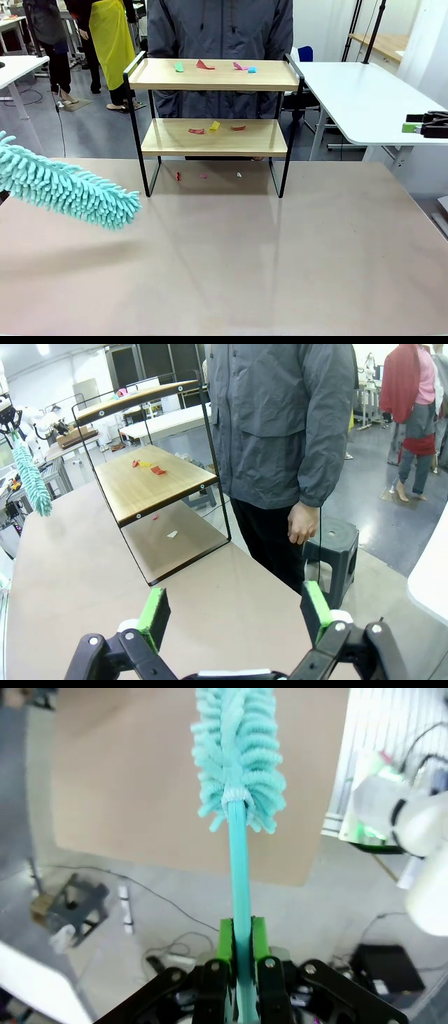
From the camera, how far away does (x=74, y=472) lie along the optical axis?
3419 mm

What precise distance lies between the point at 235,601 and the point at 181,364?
7.826 meters

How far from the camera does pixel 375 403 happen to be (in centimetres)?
356.8

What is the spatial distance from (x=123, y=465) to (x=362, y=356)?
4383mm

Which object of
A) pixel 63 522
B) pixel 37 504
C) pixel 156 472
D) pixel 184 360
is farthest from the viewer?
pixel 184 360

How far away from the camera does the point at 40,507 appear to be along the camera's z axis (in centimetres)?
62.5

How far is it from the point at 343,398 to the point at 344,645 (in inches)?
19.71

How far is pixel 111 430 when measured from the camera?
4909 mm

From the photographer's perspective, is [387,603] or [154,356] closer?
[387,603]

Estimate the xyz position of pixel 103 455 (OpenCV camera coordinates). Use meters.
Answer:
(-2.347, -1.222, 4.402)

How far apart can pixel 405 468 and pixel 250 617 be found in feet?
6.845

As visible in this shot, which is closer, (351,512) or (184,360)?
(351,512)

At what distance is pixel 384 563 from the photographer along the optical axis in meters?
1.357

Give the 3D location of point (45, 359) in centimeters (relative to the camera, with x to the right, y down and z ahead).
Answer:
(-390.4, -344.8, 365.7)

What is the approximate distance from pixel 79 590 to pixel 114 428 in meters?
5.367

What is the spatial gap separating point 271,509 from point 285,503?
0.066m

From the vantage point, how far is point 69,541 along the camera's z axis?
67.2cm

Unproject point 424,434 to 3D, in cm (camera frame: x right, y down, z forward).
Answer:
(159.8, -66.5, 147.3)

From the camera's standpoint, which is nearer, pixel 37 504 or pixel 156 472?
pixel 156 472

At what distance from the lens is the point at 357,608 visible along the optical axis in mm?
1146

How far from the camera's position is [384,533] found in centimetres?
157.7

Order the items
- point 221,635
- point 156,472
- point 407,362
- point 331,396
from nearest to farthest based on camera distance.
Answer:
1. point 221,635
2. point 331,396
3. point 156,472
4. point 407,362

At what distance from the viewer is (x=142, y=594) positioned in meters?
0.469
